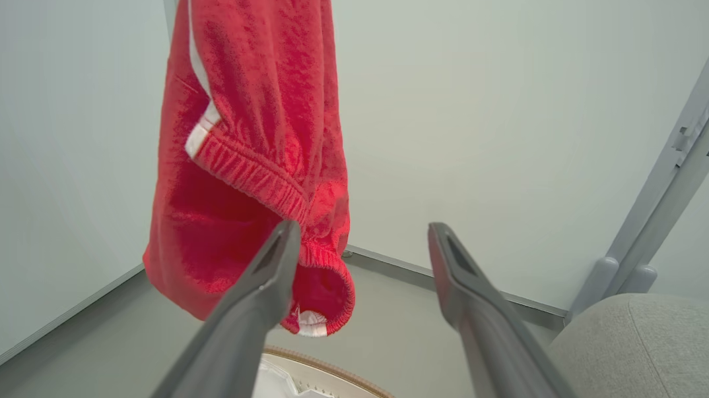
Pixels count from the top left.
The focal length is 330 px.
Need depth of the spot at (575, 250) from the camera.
~0.650 m
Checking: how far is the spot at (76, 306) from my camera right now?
~0.596 m
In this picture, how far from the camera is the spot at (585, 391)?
~0.331 m
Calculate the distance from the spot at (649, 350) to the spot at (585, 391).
~0.079 m
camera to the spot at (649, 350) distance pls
~0.308 m
